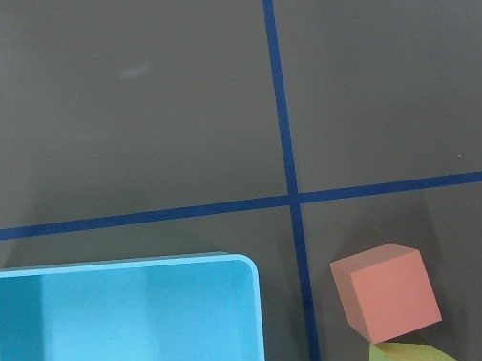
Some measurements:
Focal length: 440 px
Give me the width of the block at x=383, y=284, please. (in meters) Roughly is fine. About 0.08 m
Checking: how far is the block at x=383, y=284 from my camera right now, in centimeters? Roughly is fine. About 37 cm
